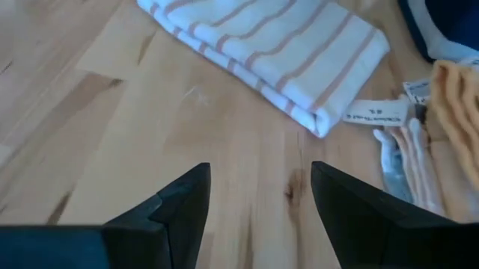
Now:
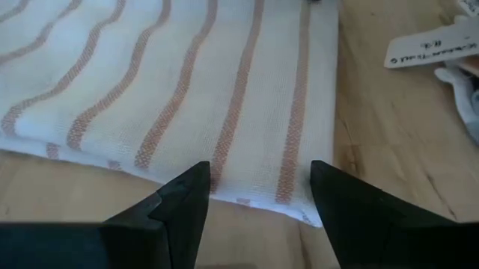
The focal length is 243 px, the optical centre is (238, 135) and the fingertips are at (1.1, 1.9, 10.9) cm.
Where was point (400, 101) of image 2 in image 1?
[344, 146]
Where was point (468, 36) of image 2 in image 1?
[398, 112]
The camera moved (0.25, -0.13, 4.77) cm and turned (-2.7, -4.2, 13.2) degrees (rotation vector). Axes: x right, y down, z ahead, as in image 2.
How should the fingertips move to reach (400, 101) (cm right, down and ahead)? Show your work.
Match in image 1: (344, 146)
Lens distortion: small
Corrected for the turn = (344, 146) rotated by (2.7, 4.2, -13.2) degrees = (364, 107)
Parallax in x = 364 - 400 = -36 px
Pixels from centre = 364 - 238 = 126 px
Depth = (focal length * move right - pixels from centre * move ahead) / parallax = (243 * 0.25 - 126 * 4.77) / (-36) = (60.75 - 601.02) / (-36) = -540.27 / (-36) = 15.0 cm
Right of the camera: about 10.2 cm
Down from the camera: about -2.1 cm
From the fingertips = (right, down, depth) - fingertips = (10.2, -2.1, 15.0) - (1.1, 1.9, 10.9) = (9.1, -4.0, 4.1) cm
Would the fingertips close on that exact spot? no
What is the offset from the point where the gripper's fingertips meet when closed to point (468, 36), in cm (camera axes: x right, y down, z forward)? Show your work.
Match in image 1: (398, 112)
Lens distortion: small
Corrected for the turn = (398, 112) rotated by (2.7, 4.2, -13.2) degrees = (415, 59)
Parallax in x = 415 - 468 = -53 px
Pixels from centre = 415 - 238 = 177 px
Depth = (focal length * move right - pixels from centre * move ahead) / parallax = (243 * 0.25 - 177 * 4.77) / (-53) = (60.75 - 844.29) / (-53) = -783.54 / (-53) = 14.8 cm
Right of the camera: about 14.2 cm
Down from the camera: about -6.1 cm
From the fingertips = (right, down, depth) - fingertips = (14.2, -6.1, 14.8) - (1.1, 1.9, 10.9) = (13.1, -8.0, 3.9) cm
Would the fingertips close on that exact spot? no
